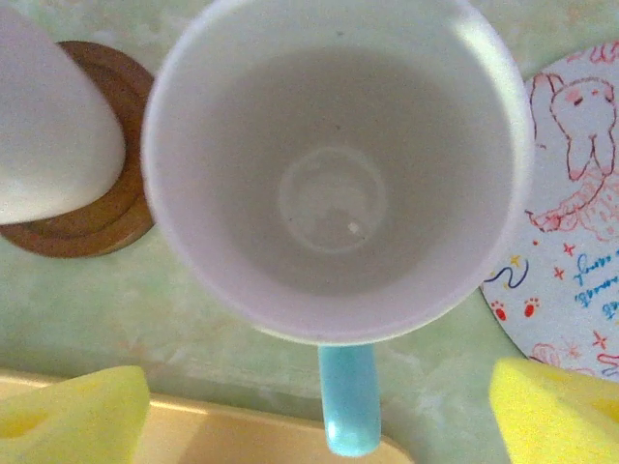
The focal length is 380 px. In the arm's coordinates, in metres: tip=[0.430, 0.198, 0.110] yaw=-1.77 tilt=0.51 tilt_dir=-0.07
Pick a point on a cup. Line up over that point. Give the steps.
Cup: at (338, 147)
Spot straight below the gripper: (319, 380)
Error right in the image: about 0.006 m
Error up in the image: about 0.082 m
Image right, in the arm's axes = (cos(yaw), sin(yaw)) = (cos(-1.77), sin(-1.77)) = (-0.198, -0.980)
Image up, in the arm's axes = (-sin(yaw), cos(yaw)) = (0.980, -0.198)
Move = error right * image right + error up * image up = 0.006 * (-0.198, -0.980) + 0.082 * (0.980, -0.198) = (0.079, -0.022) m
New position = tip + move = (0.430, 0.198) + (0.079, -0.022) = (0.509, 0.176) m
Distance to move = sqrt(0.079^2 + (-0.022)^2) = 0.082 m
Lined up before the move (within 0.02 m)? 0.082 >= 0.02, so no
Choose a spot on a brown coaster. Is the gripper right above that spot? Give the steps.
Brown coaster: at (108, 224)
Spot straight below the gripper: (319, 380)
Error right in the image: about -0.109 m
Error up in the image: about 0.048 m
Image right, in the arm's axes = (cos(yaw), sin(yaw)) = (cos(-1.77), sin(-1.77)) = (-0.198, -0.980)
Image up, in the arm's axes = (-sin(yaw), cos(yaw)) = (0.980, -0.198)
Move = error right * image right + error up * image up = -0.109 * (-0.198, -0.980) + 0.048 * (0.980, -0.198) = (0.069, 0.097) m
New position = tip + move = (0.430, 0.198) + (0.069, 0.097) = (0.499, 0.295) m
Distance to move = sqrt(0.069^2 + 0.097^2) = 0.119 m
Lined up (within 0.02 m)? 0.119 >= 0.02, so no
